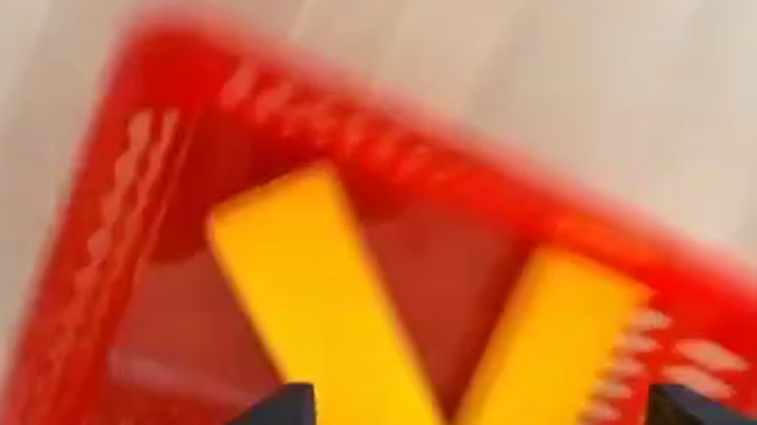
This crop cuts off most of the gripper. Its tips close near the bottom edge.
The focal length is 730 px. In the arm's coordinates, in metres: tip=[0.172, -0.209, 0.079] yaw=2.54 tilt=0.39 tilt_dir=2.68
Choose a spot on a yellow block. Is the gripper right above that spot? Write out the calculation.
Yellow block: at (572, 299)
Spot straight below the gripper: (331, 290)
Offset right in the image ≈ 0.062 m
Offset up in the image ≈ -0.007 m
Image right, in the arm's axes = (cos(yaw), sin(yaw)) = (cos(2.54), sin(2.54)) = (-0.824, 0.566)
Image up, in the arm's axes = (-sin(yaw), cos(yaw)) = (-0.566, -0.824)
Move = offset right · image right + offset up · image up = 0.062 · (-0.824, 0.566) + (-0.007) · (-0.566, -0.824) = (-0.047, 0.041) m
New position = tip + move = (0.172, -0.209) + (-0.047, 0.041) = (0.125, -0.168) m
Distance to move = √((-0.047)² + 0.041²) = 0.062 m
Lined up (within 0.02 m)? 0.062 ≥ 0.02, so no
